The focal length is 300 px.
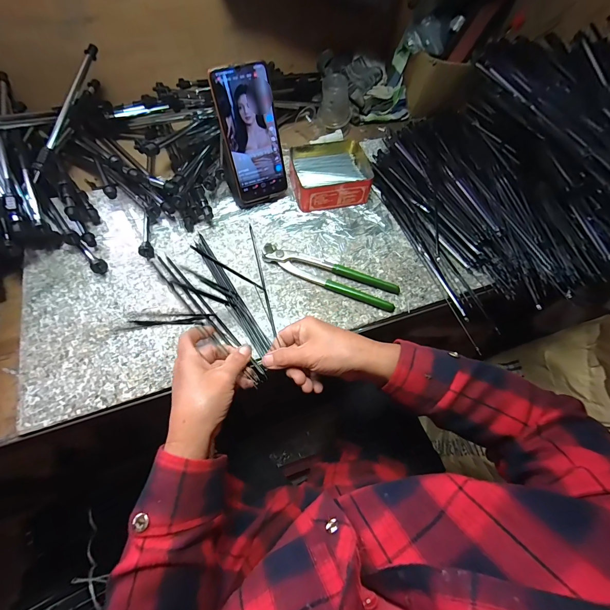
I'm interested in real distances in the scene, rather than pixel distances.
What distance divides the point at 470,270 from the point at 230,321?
364 mm

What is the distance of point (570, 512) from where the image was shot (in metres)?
0.19

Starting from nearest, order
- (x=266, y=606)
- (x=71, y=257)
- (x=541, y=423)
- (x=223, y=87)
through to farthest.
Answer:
1. (x=266, y=606)
2. (x=541, y=423)
3. (x=223, y=87)
4. (x=71, y=257)

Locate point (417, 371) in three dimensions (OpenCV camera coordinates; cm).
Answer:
(11.6, 6.9, 31.4)

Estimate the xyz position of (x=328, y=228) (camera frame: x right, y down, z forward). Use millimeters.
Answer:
(38, -122, 487)

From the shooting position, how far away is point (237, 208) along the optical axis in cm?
49.6

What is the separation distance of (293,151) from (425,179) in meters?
0.23

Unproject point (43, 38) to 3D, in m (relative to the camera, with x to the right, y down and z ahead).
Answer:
(-0.431, -0.439, 0.502)

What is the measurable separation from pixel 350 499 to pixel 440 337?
0.58 metres

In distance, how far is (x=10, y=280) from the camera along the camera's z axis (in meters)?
0.45

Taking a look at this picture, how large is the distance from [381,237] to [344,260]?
0.08 m

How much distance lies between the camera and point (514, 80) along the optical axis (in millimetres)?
502

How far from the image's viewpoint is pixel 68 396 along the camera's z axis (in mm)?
352

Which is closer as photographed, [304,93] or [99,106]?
[99,106]

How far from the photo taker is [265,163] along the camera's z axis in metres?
0.46

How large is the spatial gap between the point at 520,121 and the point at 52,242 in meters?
0.73

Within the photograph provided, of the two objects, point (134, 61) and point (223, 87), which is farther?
point (134, 61)

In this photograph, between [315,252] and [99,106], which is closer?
[315,252]

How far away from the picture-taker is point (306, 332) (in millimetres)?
339

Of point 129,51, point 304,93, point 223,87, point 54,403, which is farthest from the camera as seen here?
point 304,93

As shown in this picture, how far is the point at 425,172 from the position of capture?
50.9cm

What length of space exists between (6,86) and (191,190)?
383 millimetres

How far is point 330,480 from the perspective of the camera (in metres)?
0.43
